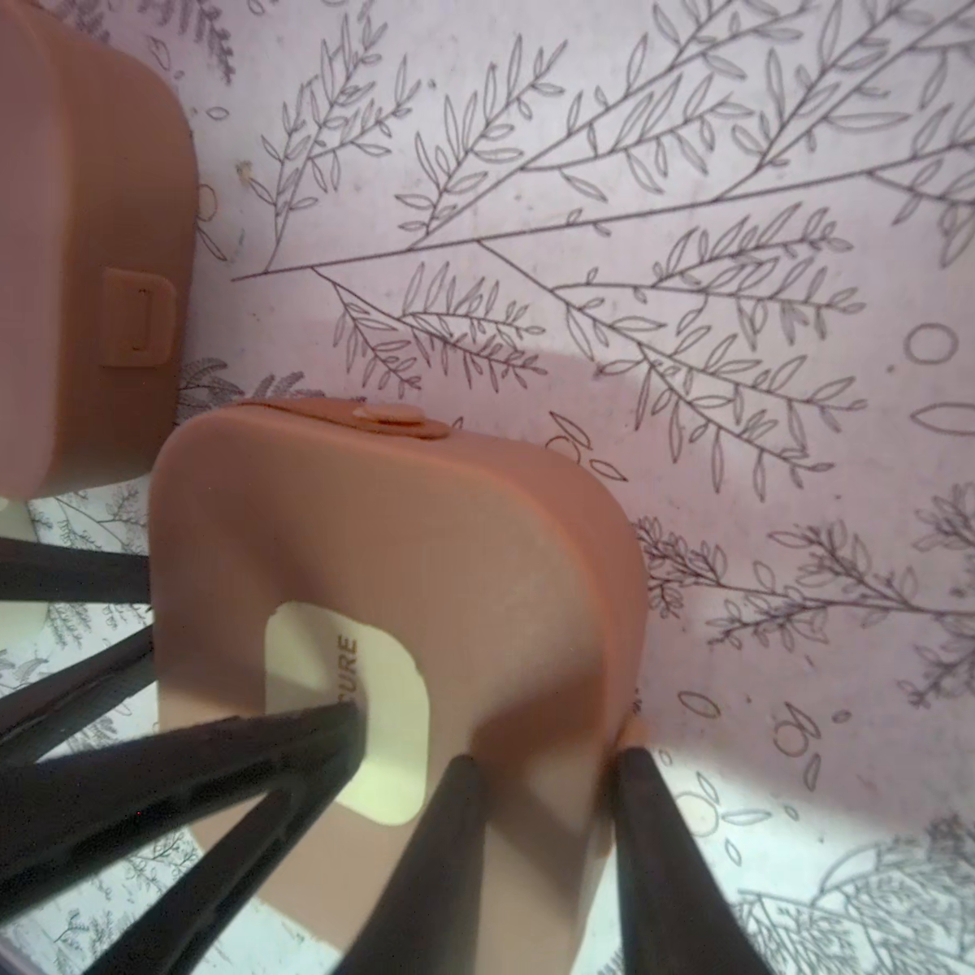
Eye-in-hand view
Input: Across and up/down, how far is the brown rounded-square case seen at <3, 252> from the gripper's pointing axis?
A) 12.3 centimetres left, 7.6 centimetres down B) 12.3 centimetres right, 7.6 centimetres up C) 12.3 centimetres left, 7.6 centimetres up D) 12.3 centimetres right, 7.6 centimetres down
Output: C
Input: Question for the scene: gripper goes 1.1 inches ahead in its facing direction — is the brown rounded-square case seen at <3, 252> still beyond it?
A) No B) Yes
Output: B
